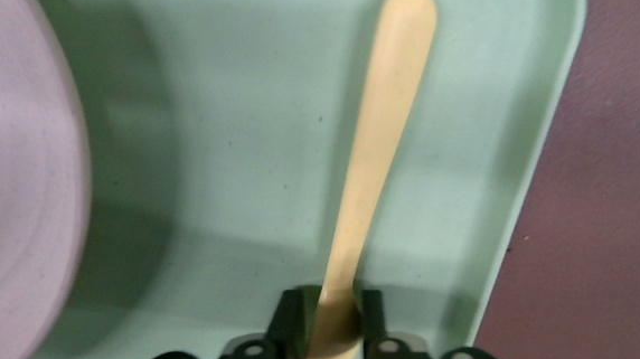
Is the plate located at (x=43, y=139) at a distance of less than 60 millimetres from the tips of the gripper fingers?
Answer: No.
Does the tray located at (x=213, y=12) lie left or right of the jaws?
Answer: Left.
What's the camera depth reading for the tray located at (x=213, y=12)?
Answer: 133 millimetres.
